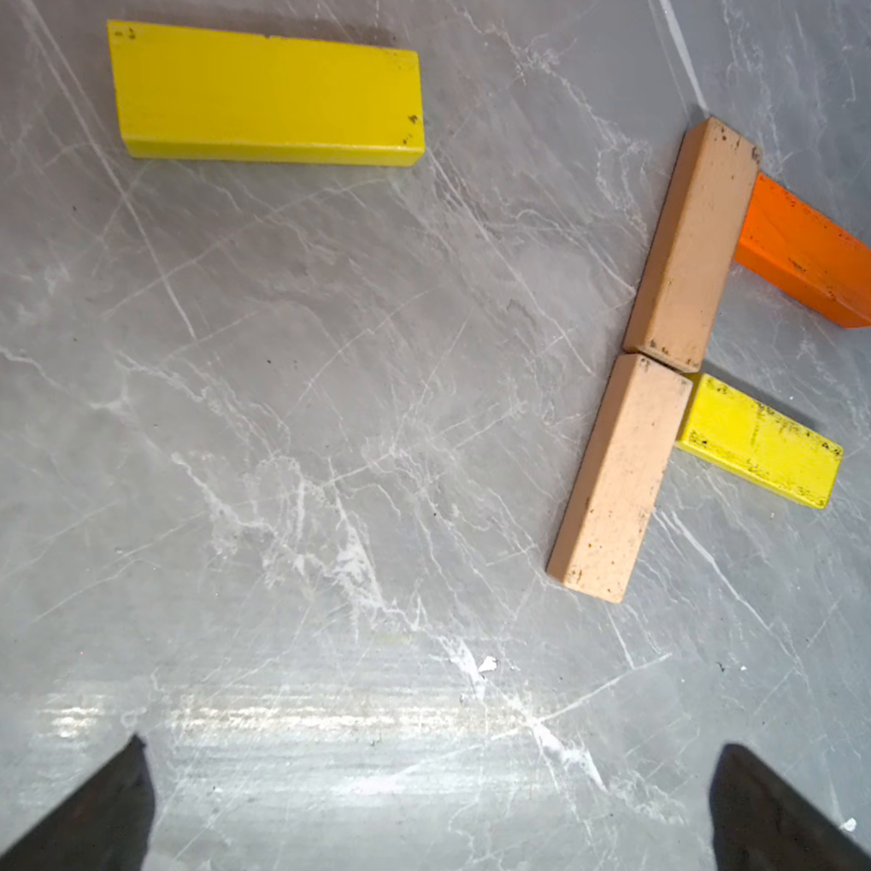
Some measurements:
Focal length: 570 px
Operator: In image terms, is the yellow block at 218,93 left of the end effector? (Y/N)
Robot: Y
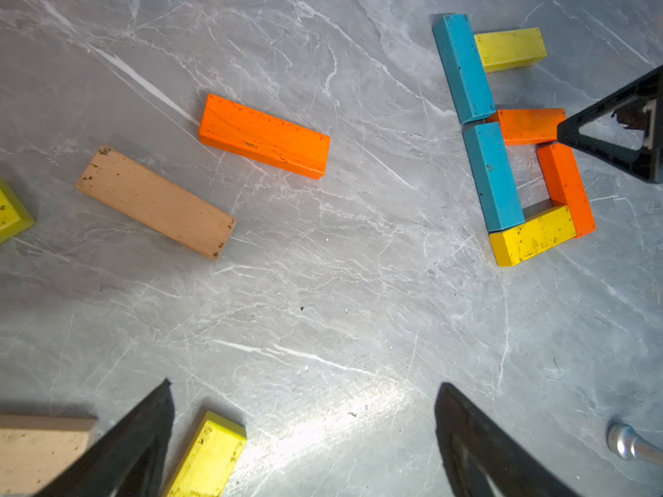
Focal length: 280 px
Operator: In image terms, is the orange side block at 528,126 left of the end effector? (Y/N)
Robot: N
